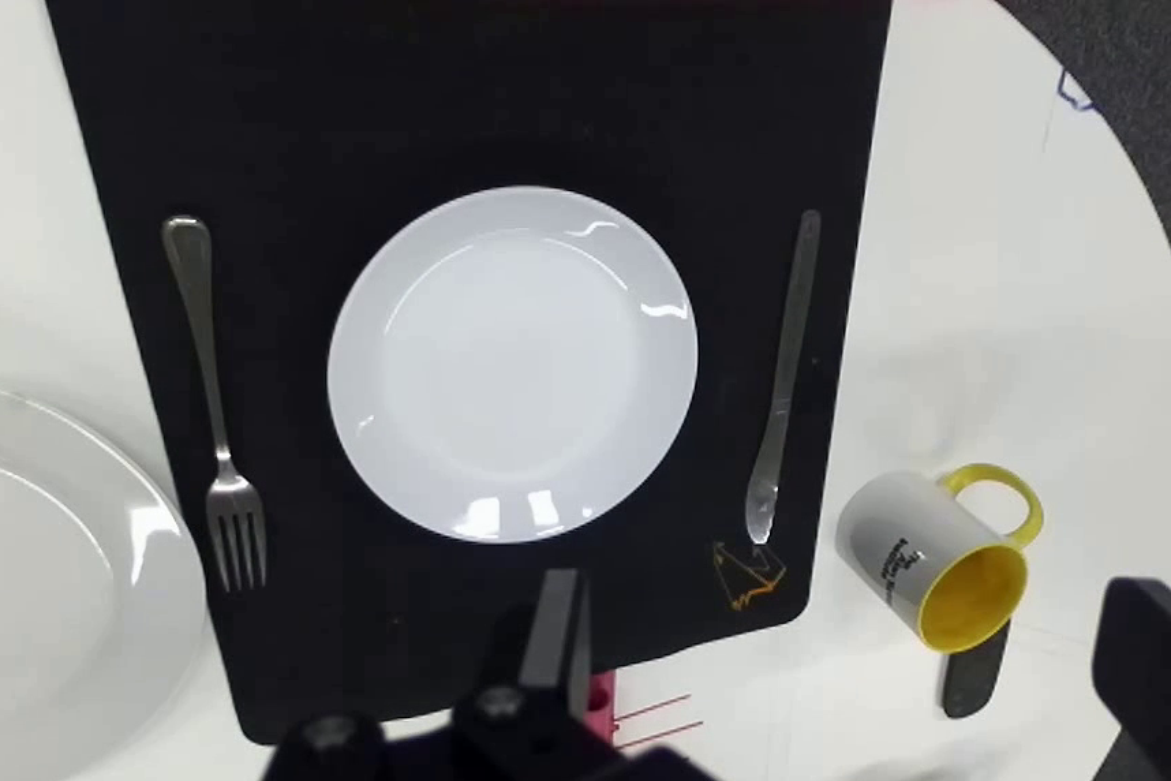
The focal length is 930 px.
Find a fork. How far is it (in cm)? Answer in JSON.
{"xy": [227, 500], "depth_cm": 46.1}
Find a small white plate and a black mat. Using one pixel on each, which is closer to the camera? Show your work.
Small white plate: pixel (513, 361), depth ≈ 48.0 cm
Black mat: pixel (410, 81), depth ≈ 40.4 cm
Comparison: 40.4 < 48.0
Closer: black mat
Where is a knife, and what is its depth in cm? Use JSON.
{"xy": [790, 361], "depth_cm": 54.9}
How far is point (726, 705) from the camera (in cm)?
68.2
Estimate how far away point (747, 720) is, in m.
0.697
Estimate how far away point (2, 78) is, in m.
0.355
